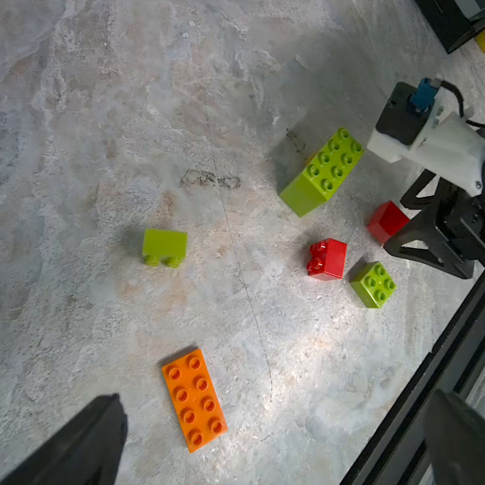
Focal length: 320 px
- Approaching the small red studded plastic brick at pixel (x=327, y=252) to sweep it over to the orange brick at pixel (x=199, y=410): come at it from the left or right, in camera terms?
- Right
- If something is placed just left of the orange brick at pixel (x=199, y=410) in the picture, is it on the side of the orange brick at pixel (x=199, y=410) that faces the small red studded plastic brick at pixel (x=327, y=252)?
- No
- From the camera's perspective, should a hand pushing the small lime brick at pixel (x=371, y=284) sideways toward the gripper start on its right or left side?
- Right
